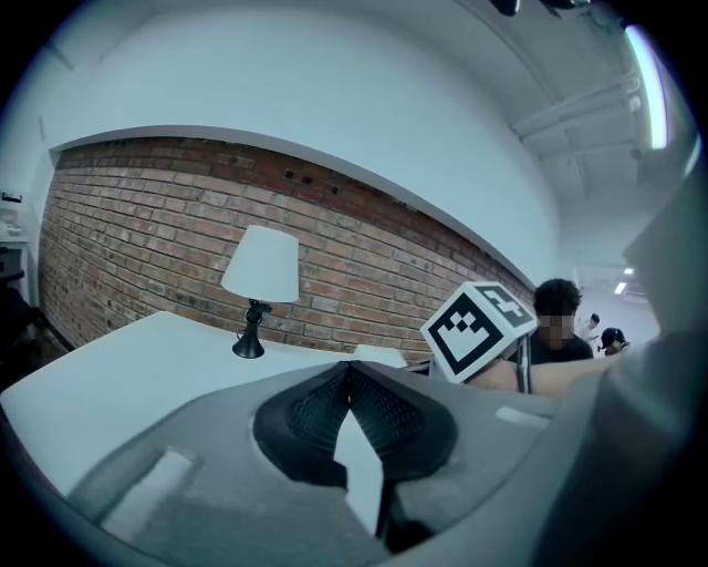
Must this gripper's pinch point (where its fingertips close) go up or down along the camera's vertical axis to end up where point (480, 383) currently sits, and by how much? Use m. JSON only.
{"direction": "down", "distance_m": 0.026}

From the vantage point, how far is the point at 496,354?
0.298ft

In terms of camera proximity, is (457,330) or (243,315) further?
(243,315)

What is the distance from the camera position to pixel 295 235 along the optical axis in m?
0.607

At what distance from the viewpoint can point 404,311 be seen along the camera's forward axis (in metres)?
0.785

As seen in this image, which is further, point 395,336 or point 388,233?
point 395,336

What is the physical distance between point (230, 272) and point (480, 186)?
116.3cm

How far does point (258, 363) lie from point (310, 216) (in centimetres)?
53.6

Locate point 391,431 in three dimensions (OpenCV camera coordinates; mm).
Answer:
(20, 76, 66)

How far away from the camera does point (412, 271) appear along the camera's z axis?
772 mm

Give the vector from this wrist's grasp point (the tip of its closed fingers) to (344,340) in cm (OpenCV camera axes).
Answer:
(-4.1, 20.7, 60.1)

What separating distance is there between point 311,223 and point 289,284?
0.316 metres

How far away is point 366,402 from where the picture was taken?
87 millimetres

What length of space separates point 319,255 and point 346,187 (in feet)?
1.005

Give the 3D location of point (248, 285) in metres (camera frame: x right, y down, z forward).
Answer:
(-0.233, 0.008, 0.340)

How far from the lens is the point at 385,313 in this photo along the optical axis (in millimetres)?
756

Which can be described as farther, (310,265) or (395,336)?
(395,336)

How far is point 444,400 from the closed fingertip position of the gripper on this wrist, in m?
0.061

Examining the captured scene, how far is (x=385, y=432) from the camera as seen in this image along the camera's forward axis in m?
0.070

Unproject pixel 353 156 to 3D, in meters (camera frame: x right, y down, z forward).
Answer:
(0.005, -0.431, 0.496)

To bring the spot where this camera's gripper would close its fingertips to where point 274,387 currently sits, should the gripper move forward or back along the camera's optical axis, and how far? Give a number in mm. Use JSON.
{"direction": "back", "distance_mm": 41}

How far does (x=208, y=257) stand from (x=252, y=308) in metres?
0.333

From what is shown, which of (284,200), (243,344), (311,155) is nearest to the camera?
(243,344)

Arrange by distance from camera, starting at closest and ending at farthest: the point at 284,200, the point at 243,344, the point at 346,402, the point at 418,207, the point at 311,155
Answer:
1. the point at 346,402
2. the point at 243,344
3. the point at 311,155
4. the point at 284,200
5. the point at 418,207

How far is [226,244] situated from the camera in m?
0.533

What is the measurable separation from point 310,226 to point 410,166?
46.6cm

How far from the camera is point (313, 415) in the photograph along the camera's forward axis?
0.220ft
